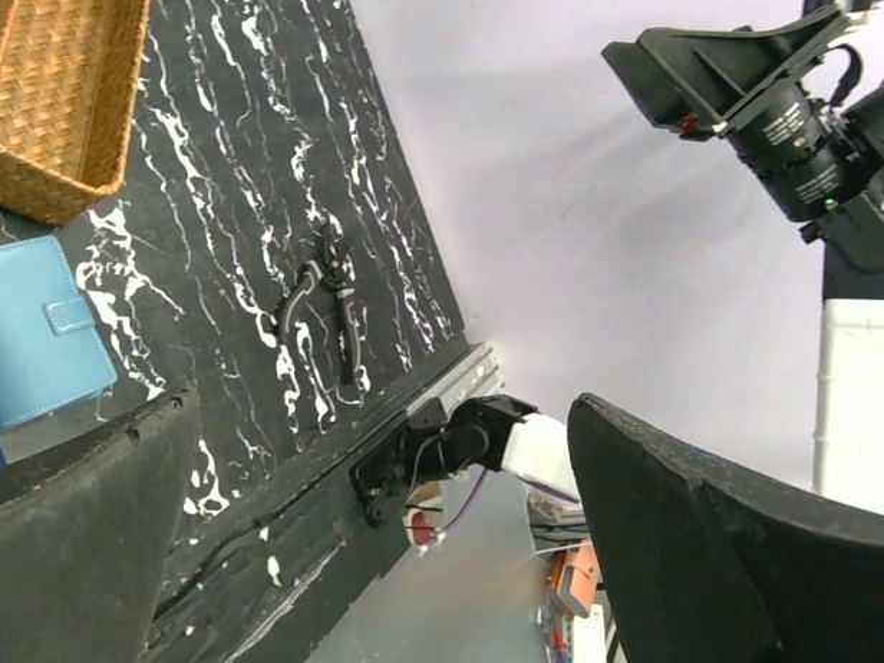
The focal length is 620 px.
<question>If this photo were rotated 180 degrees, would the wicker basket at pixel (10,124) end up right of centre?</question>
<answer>Yes</answer>
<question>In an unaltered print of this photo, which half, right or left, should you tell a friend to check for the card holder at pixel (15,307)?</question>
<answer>Left</answer>
